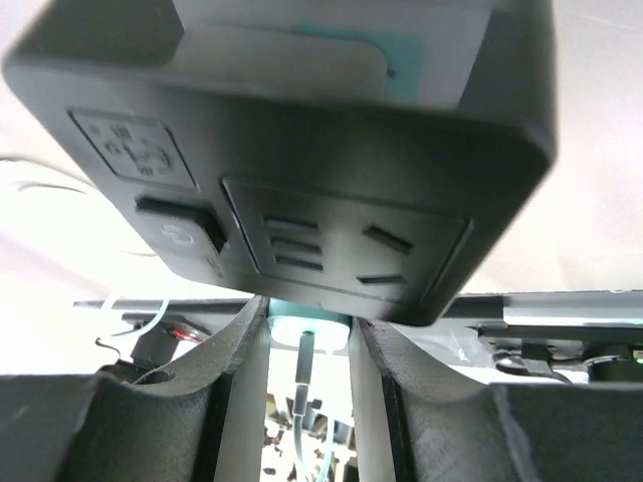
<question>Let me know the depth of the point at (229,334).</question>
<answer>0.098 m</answer>
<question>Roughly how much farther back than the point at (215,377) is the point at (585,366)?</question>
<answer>0.197 m</answer>
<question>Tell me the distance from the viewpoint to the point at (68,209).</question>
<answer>0.320 m</answer>
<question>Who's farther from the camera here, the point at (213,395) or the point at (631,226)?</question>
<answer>The point at (631,226)</answer>
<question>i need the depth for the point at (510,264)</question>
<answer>0.221 m</answer>
